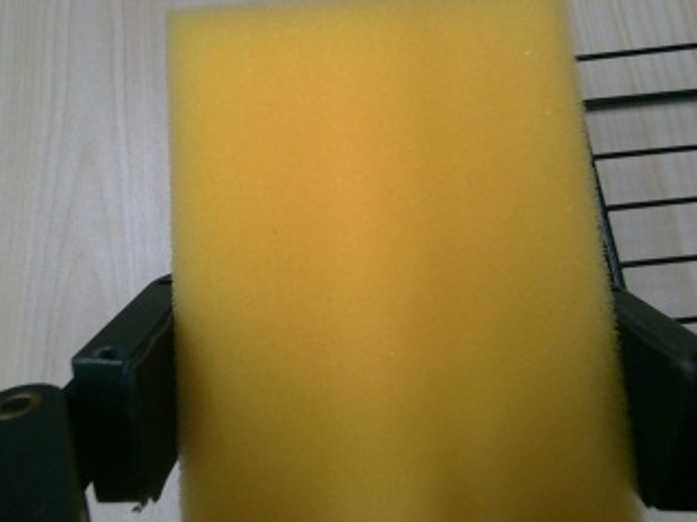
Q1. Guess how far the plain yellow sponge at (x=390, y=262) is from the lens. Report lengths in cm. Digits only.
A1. 7.0

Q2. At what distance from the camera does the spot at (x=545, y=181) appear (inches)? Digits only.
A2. 2.9

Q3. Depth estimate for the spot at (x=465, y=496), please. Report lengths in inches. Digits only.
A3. 2.6

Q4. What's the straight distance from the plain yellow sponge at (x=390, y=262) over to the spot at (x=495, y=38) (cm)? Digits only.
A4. 4.0

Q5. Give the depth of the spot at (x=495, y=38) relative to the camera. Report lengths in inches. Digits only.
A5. 3.0

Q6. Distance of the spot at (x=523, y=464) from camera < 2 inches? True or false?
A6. False.

